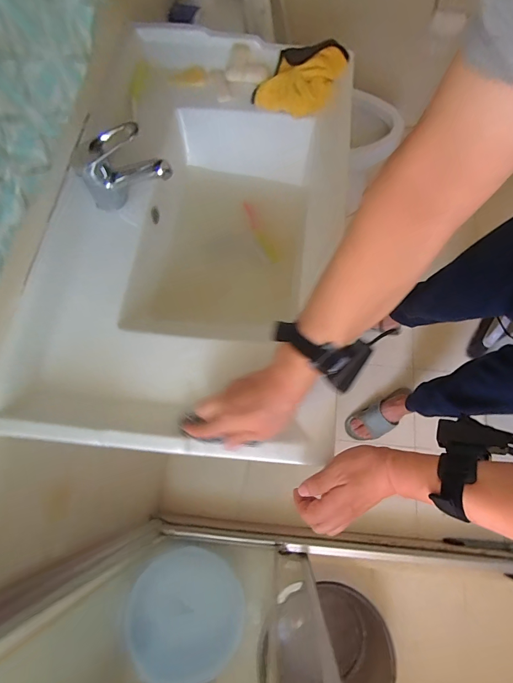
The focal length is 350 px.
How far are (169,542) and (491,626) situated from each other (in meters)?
1.152

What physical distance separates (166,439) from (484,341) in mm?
1289

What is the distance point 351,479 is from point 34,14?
19.69 inches

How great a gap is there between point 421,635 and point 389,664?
0.176 metres

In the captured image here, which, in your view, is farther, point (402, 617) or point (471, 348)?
point (471, 348)

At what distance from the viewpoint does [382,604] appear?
112.2cm

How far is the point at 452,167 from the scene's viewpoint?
0.830 ft

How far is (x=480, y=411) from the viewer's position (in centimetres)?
77.1

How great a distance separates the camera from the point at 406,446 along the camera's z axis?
47.84 inches

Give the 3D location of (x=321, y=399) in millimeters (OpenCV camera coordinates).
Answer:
(94, 81, 474)

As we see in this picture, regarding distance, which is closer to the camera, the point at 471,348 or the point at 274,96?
the point at 274,96

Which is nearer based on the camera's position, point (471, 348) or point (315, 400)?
point (315, 400)

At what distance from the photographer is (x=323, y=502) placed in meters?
0.402

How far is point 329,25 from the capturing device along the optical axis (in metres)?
1.172

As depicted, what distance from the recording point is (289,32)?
1.149 m

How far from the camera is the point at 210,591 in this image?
1.145 meters

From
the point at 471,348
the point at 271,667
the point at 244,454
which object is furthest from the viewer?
the point at 471,348

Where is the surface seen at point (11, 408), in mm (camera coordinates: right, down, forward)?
(-322, 91, 493)

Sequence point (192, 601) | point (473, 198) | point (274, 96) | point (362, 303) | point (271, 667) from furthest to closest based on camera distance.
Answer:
point (192, 601) → point (271, 667) → point (274, 96) → point (362, 303) → point (473, 198)

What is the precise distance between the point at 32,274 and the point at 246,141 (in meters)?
0.476

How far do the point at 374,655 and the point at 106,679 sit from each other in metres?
0.778

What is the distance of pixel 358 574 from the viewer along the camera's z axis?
42.24 inches

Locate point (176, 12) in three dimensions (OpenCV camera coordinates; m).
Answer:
(-0.195, -0.833, 0.903)
